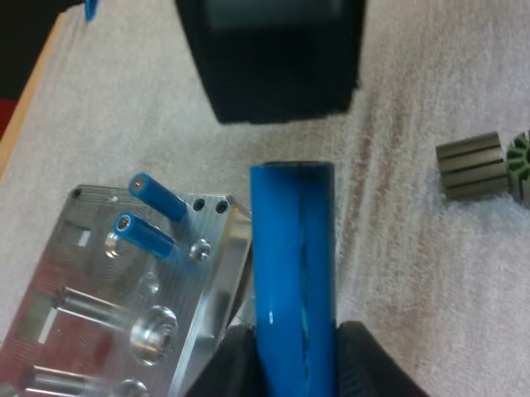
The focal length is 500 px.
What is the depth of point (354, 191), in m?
0.402
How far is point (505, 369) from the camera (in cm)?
30.5
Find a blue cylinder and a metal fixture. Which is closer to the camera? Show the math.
Blue cylinder: pixel (293, 193), depth ≈ 8.9 cm
Metal fixture: pixel (472, 165), depth ≈ 33.3 cm
Comparison: 8.9 < 33.3
Closer to the camera: blue cylinder
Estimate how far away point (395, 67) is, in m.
0.435
